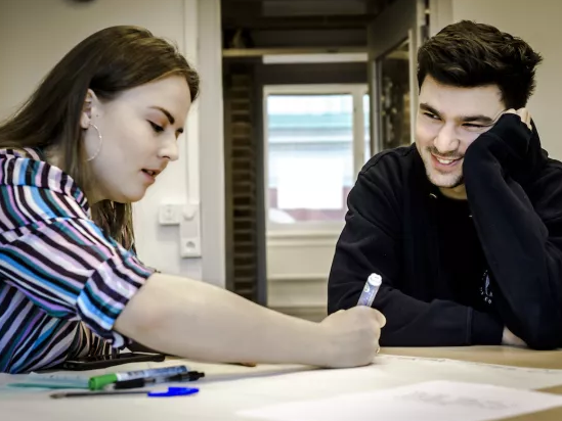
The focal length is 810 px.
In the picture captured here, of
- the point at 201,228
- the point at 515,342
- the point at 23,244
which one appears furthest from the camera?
the point at 201,228

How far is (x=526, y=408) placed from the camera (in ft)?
2.75

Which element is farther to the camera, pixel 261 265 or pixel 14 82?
pixel 261 265

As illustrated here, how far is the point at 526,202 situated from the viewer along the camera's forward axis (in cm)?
158

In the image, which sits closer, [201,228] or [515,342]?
[515,342]

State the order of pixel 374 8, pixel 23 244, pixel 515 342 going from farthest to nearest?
1. pixel 374 8
2. pixel 515 342
3. pixel 23 244

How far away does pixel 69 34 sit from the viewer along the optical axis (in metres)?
3.52

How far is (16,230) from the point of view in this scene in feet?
3.32

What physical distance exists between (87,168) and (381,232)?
698 millimetres

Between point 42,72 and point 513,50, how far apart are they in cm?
240

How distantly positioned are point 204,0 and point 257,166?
4001mm

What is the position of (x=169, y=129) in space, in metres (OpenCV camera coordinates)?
(-0.18, -0.13, 1.28)

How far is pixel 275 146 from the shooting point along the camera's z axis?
8.15 meters

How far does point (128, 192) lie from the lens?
1.27 metres

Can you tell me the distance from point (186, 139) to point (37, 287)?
2500mm

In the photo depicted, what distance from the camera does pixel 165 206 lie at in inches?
135

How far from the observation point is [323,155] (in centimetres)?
816

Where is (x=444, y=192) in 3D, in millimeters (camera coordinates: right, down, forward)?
(361, -40, 1781)

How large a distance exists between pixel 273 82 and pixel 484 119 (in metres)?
5.91

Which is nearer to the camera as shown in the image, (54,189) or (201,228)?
(54,189)

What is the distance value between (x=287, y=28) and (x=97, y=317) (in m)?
5.49

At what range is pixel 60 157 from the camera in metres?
1.21

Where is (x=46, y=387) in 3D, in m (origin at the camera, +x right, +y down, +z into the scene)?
(-0.29, 0.22, 1.01)
